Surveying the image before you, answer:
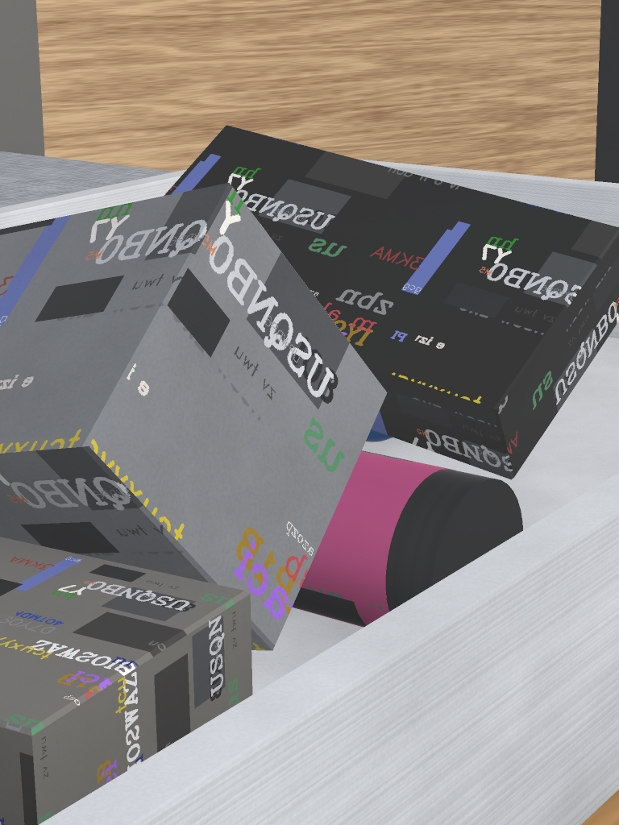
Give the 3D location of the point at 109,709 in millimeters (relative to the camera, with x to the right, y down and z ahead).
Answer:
(-34, 51, 289)

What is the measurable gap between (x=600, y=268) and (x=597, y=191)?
0.234 metres

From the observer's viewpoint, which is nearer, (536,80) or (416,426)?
(416,426)

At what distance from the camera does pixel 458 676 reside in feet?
1.076

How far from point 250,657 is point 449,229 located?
29.6 cm

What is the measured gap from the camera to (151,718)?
0.988ft

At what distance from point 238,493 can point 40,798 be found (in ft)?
0.335

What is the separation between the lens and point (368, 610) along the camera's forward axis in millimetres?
469

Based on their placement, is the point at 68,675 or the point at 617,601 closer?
the point at 68,675

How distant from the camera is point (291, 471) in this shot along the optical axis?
1.238ft

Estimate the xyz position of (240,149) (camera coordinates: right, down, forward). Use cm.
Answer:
(-2.7, -10.1, 65.3)

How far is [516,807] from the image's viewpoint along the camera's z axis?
1.178 feet

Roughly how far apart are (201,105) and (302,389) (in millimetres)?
4031

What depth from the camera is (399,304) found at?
57.8 cm

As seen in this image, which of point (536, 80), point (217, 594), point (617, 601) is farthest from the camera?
point (536, 80)

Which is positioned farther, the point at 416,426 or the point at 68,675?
the point at 416,426

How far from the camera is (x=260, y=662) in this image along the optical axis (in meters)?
0.471

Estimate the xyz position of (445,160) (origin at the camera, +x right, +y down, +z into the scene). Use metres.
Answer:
(0.382, -0.708, 4.774)

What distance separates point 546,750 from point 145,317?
0.127 meters

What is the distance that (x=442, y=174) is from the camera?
84.4 cm

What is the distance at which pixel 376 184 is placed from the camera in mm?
621

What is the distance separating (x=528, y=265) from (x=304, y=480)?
219 millimetres

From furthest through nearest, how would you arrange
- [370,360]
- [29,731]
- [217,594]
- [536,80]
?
[536,80] → [370,360] → [217,594] → [29,731]
